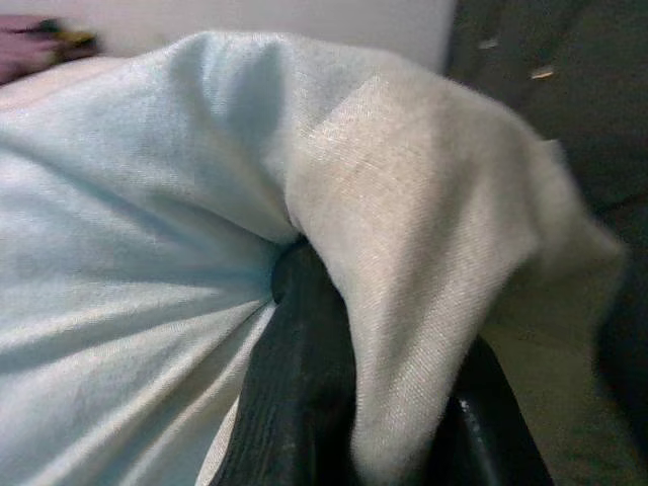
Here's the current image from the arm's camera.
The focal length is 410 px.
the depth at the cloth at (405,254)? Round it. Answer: 6 cm
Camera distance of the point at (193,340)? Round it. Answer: 9 cm
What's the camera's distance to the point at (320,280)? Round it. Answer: 7 cm
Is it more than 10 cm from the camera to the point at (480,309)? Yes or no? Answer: no
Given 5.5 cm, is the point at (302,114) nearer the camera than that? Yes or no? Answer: no
